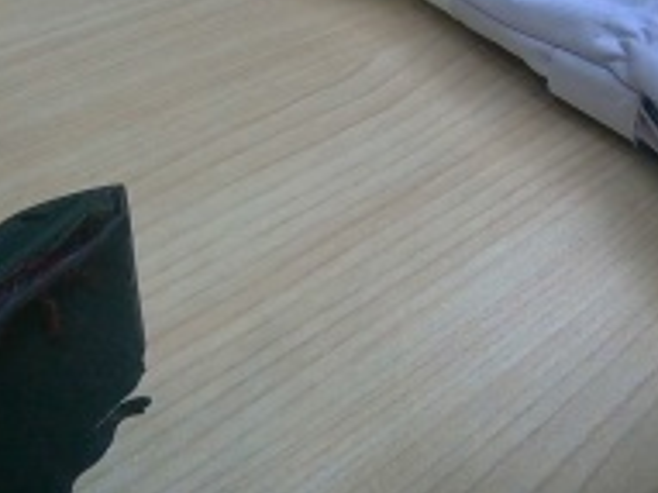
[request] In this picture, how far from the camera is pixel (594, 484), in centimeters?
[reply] Close to 12.3 centimeters.
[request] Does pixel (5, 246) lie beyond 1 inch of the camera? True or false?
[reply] True.
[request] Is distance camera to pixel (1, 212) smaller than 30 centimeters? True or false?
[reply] True.
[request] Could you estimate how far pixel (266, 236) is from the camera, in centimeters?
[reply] Looks like 17.3 centimeters.
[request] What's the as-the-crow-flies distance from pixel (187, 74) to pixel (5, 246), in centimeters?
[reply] I get 15.5 centimeters.
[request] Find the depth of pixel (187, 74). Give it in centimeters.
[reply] The depth is 22.2 centimeters.
